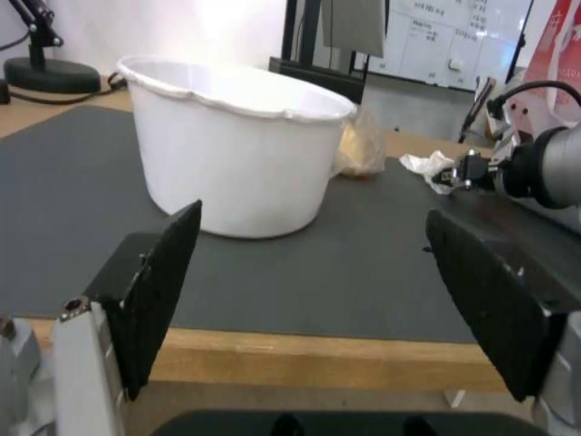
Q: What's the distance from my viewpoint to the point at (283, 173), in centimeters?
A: 24 cm.
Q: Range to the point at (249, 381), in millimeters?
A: 194 mm.
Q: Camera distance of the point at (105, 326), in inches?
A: 3 in.
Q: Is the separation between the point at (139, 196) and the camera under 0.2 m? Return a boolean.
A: False
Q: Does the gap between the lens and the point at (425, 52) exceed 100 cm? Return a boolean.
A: True
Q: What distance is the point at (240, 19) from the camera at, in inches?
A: 28 in.
